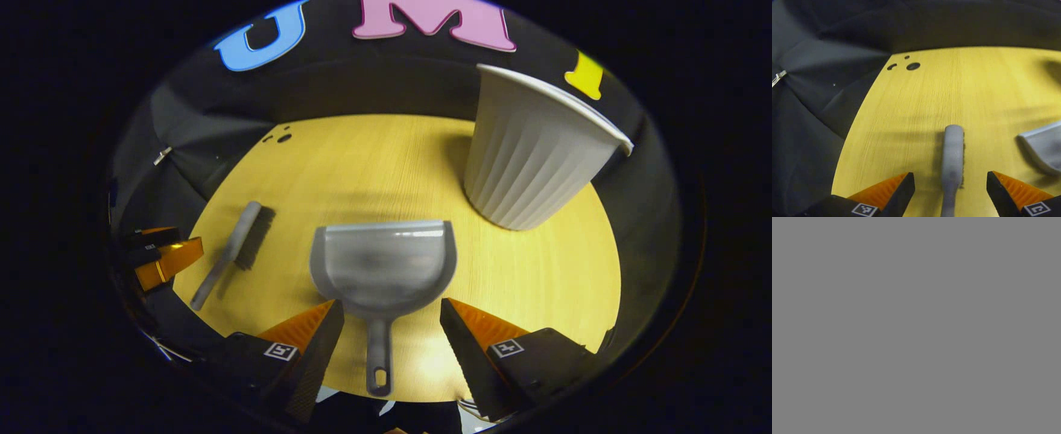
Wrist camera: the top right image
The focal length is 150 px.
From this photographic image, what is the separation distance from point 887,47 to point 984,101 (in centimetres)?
47.1

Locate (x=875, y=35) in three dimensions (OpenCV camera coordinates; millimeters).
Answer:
(-181, -322, 514)

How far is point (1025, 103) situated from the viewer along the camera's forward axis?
29.6 centimetres

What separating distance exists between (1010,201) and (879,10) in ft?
1.98

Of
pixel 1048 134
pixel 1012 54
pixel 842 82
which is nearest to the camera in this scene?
pixel 1048 134

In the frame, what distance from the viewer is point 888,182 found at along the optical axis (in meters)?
0.12

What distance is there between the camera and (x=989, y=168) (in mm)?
231

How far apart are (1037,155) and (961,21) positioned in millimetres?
512

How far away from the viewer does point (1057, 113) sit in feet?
0.79

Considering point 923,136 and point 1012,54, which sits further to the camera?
point 1012,54

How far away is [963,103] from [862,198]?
32.5cm

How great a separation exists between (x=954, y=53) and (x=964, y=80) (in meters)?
0.20

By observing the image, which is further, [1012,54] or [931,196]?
[1012,54]

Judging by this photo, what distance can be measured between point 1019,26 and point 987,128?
1.463 feet

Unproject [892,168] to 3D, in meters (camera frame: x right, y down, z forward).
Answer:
(-0.056, 0.142, 0.291)

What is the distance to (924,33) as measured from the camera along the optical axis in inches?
19.76

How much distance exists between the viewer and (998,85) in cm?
36.0

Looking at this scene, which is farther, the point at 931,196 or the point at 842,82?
the point at 842,82

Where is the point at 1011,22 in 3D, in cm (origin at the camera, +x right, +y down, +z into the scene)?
(31.0, -35.3, 36.3)

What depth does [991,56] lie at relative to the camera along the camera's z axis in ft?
1.53

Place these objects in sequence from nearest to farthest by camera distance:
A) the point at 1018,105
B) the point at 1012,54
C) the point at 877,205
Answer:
the point at 877,205 < the point at 1018,105 < the point at 1012,54

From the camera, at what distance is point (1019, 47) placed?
462 millimetres

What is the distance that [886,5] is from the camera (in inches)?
15.13
